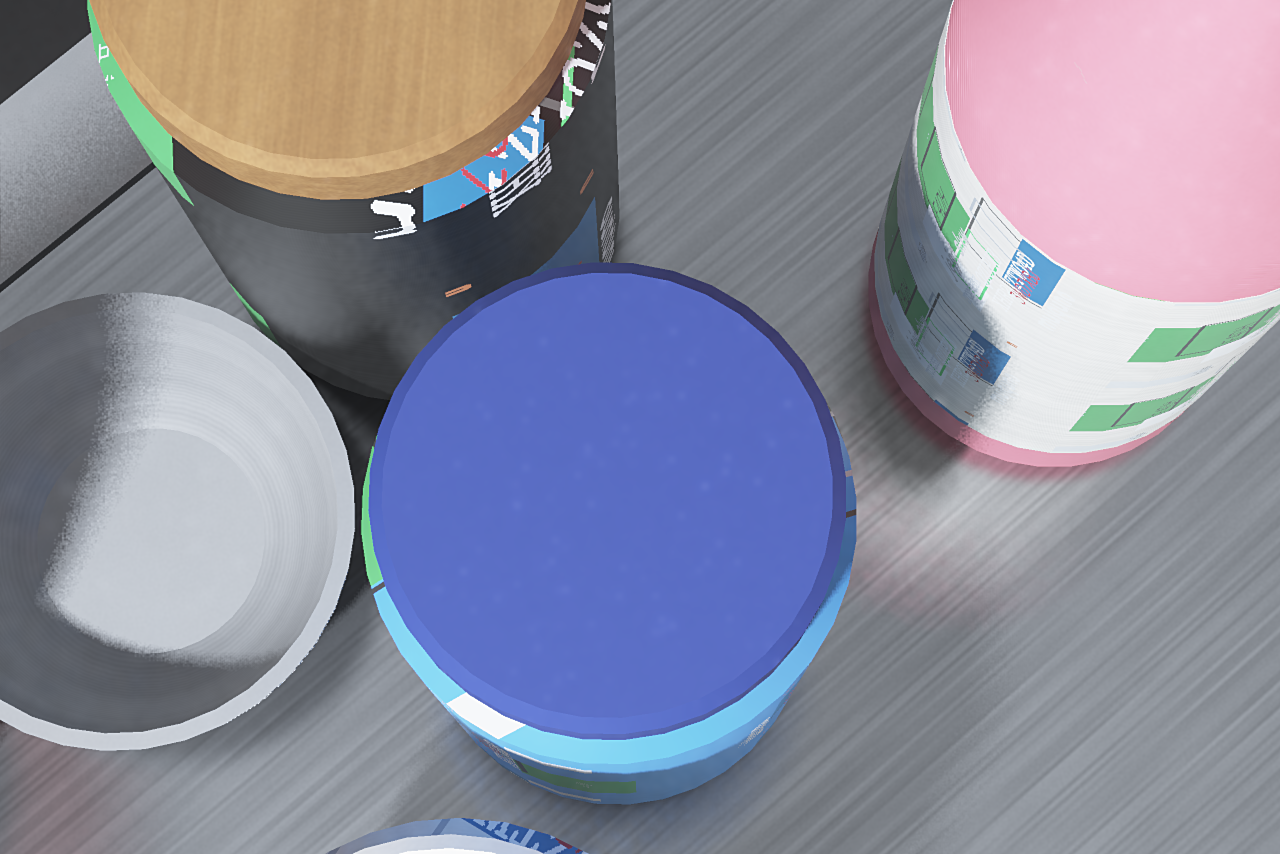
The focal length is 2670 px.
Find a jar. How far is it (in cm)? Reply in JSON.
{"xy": [609, 527], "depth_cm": 35.7}
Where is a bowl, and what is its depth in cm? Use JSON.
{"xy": [159, 520], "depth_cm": 49.5}
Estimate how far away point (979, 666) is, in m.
0.49
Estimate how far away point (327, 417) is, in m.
0.47
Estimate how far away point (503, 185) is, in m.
0.38
